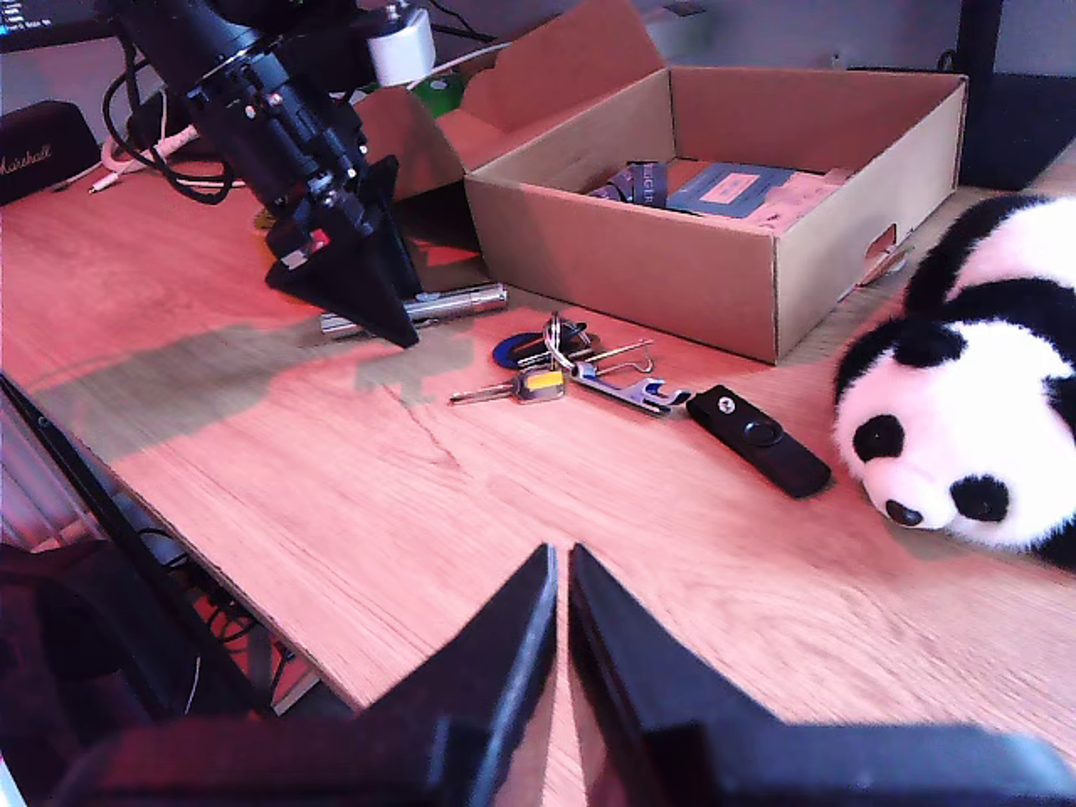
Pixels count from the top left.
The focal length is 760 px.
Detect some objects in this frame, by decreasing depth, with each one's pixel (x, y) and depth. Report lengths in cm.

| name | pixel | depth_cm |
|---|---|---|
| black Marshall speaker | [44, 143] | 86.9 |
| cardboard box | [587, 93] | 60.9 |
| blue small box | [722, 189] | 51.7 |
| black remote control | [743, 427] | 31.8 |
| panda plush toy | [955, 414] | 24.1 |

